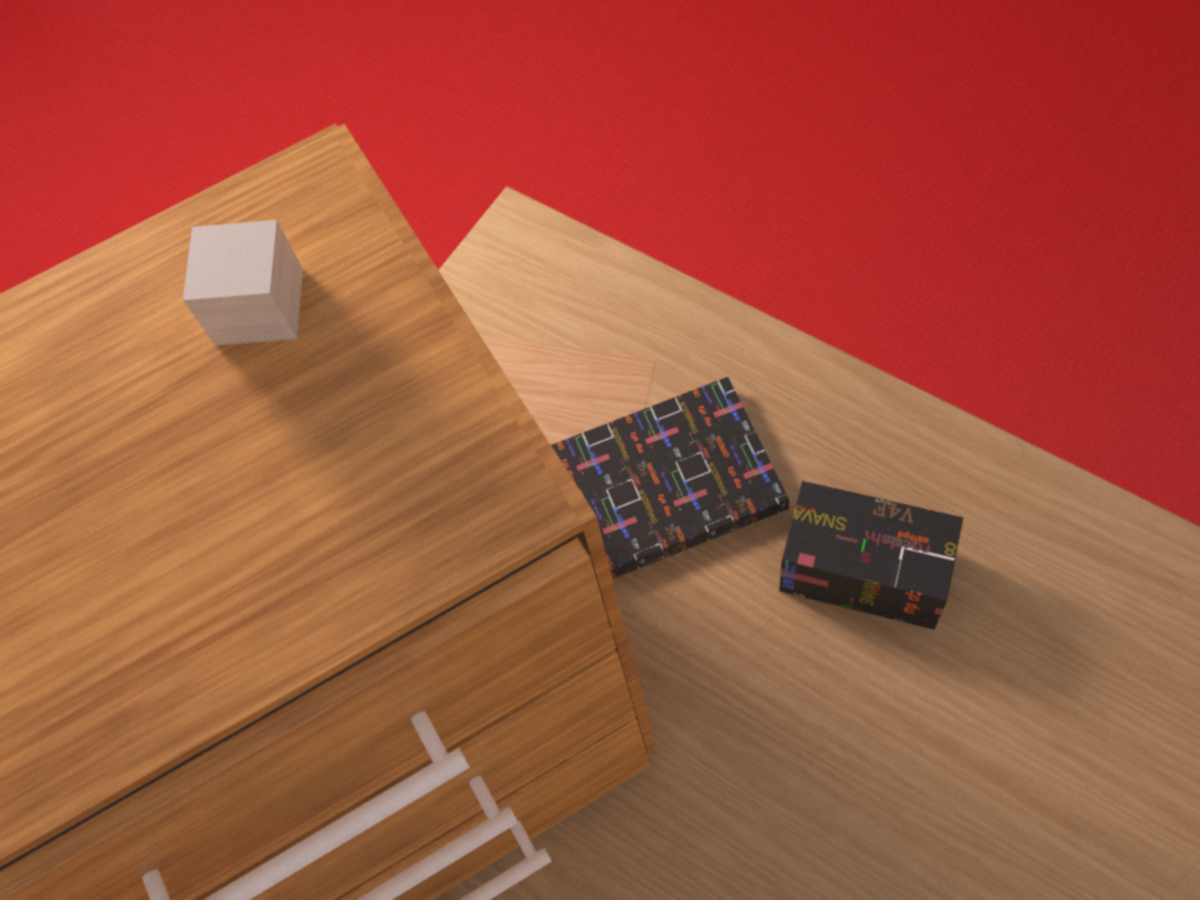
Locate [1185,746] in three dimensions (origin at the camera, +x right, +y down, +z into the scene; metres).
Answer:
(0.437, 0.221, 0.959)

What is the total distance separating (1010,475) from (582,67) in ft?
4.236

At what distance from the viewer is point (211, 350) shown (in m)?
0.645

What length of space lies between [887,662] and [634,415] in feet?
0.961

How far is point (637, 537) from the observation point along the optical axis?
1054mm

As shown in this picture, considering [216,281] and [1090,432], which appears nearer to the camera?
[216,281]

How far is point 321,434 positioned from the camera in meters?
0.618

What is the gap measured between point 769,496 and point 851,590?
11.1cm

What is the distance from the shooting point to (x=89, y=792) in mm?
552

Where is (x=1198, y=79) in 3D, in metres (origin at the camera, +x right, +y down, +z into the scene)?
(0.924, -0.572, 1.987)

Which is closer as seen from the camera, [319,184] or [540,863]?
[319,184]

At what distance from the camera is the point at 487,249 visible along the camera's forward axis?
121.9 centimetres

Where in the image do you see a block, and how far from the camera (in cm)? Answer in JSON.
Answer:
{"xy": [243, 282], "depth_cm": 61.0}

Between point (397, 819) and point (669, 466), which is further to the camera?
point (669, 466)

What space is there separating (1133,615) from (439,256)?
4.117ft

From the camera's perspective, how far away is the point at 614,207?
198.9 centimetres

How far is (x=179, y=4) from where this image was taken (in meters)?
2.274

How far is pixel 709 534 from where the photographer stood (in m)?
1.056
